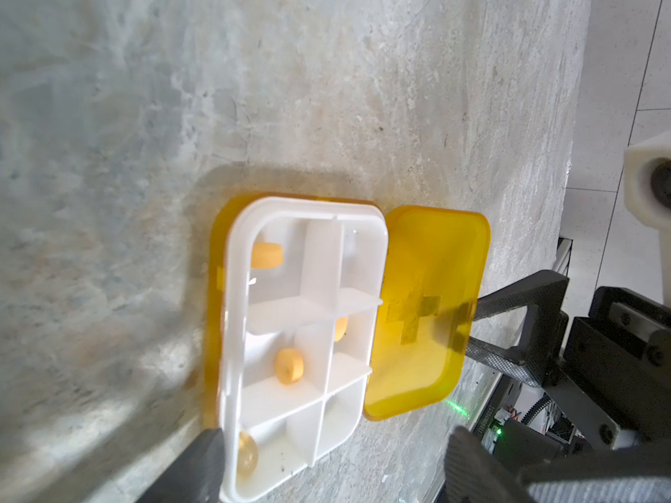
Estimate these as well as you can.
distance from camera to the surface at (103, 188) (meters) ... 0.07
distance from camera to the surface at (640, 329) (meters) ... 0.16
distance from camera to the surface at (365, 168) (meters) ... 0.13
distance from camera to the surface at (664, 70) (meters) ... 0.35
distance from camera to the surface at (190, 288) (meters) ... 0.09
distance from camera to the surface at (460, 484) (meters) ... 0.08
